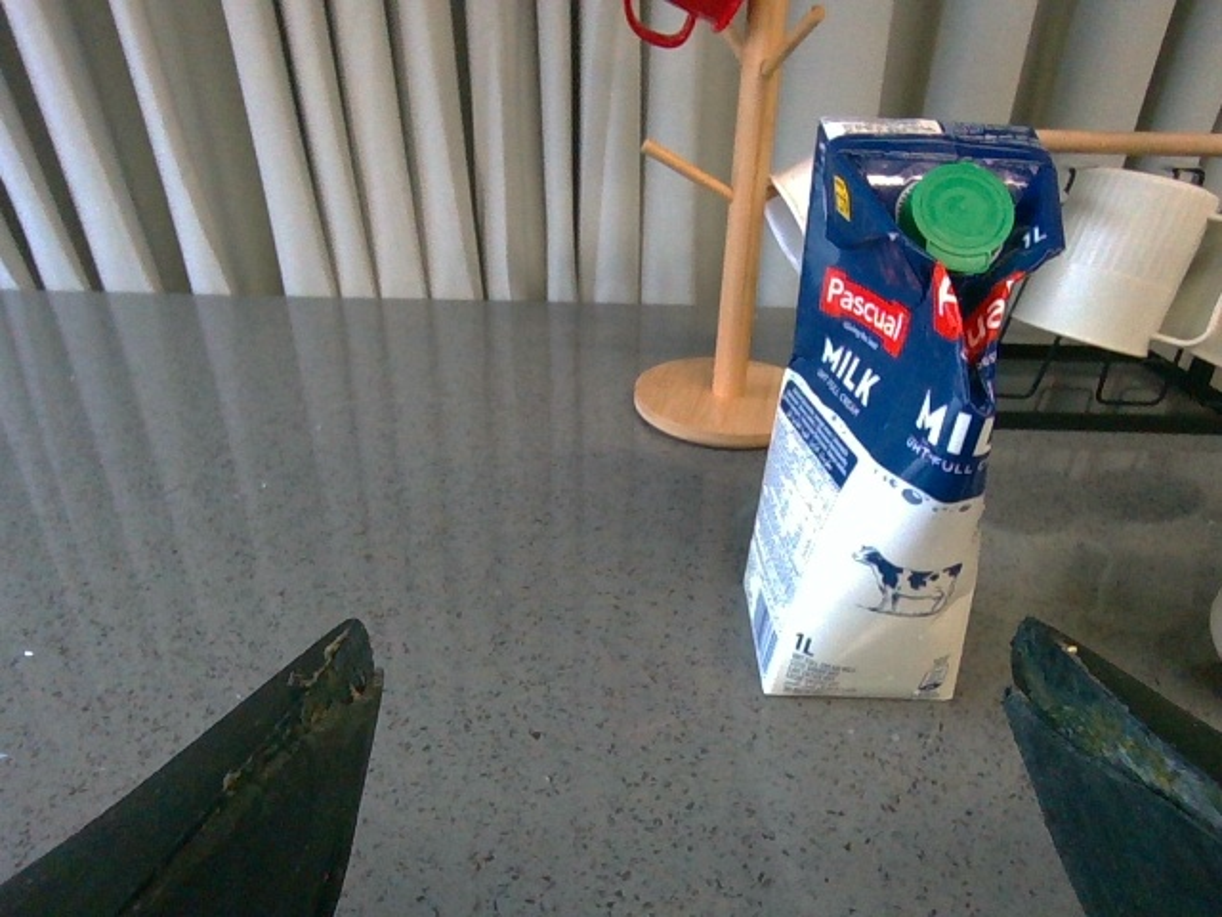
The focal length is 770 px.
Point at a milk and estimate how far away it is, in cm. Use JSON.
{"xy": [890, 421], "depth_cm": 23.3}
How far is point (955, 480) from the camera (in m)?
0.22
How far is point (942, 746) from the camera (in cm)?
27.8
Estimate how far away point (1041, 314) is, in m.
0.47
